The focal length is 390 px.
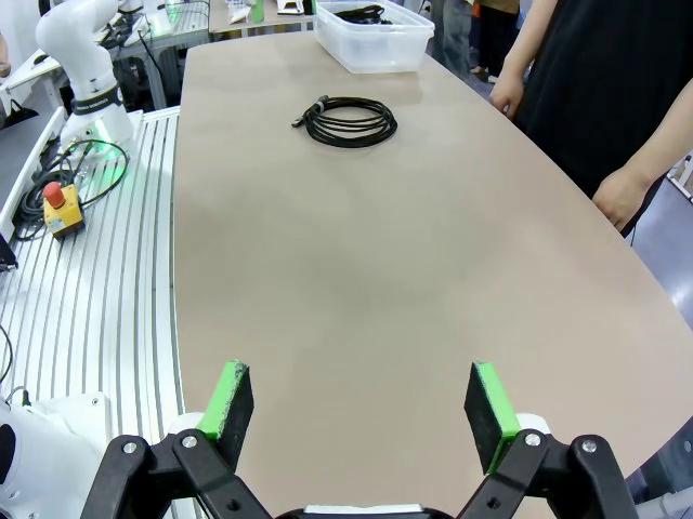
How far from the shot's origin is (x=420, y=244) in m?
0.447

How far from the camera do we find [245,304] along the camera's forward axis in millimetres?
384

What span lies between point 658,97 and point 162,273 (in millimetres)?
911

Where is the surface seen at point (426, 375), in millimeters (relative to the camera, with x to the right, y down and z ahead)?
(72, 97, 343)

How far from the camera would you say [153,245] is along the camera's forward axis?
626mm

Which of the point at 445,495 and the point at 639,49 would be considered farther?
the point at 639,49

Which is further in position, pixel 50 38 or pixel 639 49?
pixel 50 38

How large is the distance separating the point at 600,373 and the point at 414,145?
421mm

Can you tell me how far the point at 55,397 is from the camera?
43.0 centimetres

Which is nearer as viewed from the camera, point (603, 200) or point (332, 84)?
point (603, 200)

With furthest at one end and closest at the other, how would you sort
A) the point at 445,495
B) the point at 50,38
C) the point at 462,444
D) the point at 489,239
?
the point at 50,38, the point at 489,239, the point at 462,444, the point at 445,495

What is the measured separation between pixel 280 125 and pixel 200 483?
612mm

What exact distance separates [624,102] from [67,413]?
101.6cm

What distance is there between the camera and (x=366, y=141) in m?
0.572

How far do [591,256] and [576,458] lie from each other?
0.462 metres

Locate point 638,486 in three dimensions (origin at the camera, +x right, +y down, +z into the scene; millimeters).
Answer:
(899, 670, 826)

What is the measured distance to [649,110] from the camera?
507 mm

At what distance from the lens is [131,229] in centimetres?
64.9

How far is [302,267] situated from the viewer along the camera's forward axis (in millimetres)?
419

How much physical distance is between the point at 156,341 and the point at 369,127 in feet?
1.526

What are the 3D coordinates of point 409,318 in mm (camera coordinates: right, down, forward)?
(62, 49, 383)

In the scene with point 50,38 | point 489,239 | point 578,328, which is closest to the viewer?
point 578,328

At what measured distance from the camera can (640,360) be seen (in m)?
0.351
